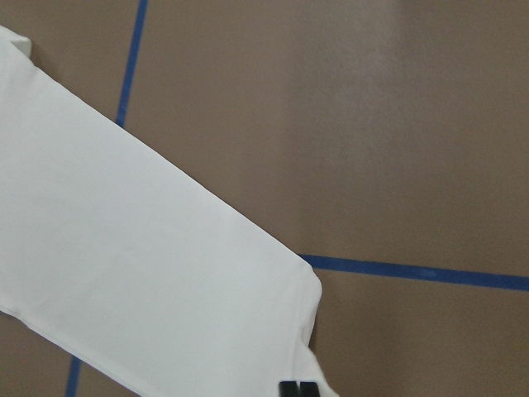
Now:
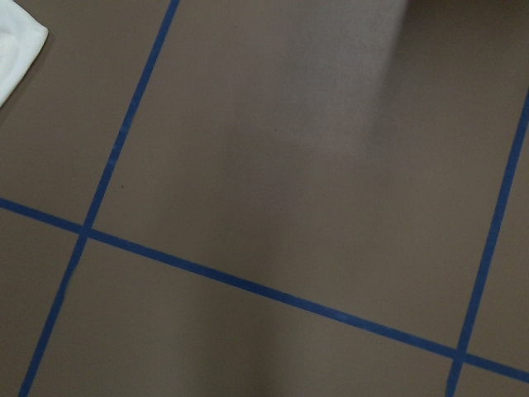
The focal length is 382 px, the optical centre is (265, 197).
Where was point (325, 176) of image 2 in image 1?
[359, 107]
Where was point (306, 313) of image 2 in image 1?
[377, 278]
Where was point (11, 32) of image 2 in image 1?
out of view
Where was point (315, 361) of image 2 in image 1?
[406, 339]
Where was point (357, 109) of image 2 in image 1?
[379, 23]
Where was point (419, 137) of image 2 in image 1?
[465, 33]
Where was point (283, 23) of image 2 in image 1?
out of view
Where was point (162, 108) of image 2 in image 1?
[158, 85]
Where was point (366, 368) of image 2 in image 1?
[479, 334]
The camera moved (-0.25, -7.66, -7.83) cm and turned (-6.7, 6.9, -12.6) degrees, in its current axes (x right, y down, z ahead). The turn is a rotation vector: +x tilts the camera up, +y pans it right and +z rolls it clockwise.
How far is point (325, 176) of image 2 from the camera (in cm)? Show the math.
In image 1: (359, 107)
Lens distortion: small
Without the rotation = (359, 107) rotated by (6.7, -6.9, 12.6) degrees = (336, 80)
Shift in y = 80 − 176 = -96 px
Pixels from centre = 80 − 197 = -117 px
Depth = (focal length × move down − pixels from centre × move ahead) ÷ shift = (382 × (-7.66) − (-117) × (-7.83)) ÷ (-96) = (-2926.12 − 916.11) ÷ (-96) = -3842.23 ÷ (-96) = 40.0 cm
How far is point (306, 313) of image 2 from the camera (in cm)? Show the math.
In image 1: (377, 278)
Lens distortion: small
Without the rotation = (377, 278) rotated by (6.7, -6.9, 12.6) degrees = (313, 248)
Shift in y = 248 − 313 = -65 px
Pixels from centre = 248 − 197 = 51 px
Depth = (focal length × move down − pixels from centre × move ahead) ÷ shift = (382 × (-7.66) − 51 × (-7.83)) ÷ (-65) = (-2926.12 − (-399.33)) ÷ (-65) = -2526.79 ÷ (-65) = 38.9 cm
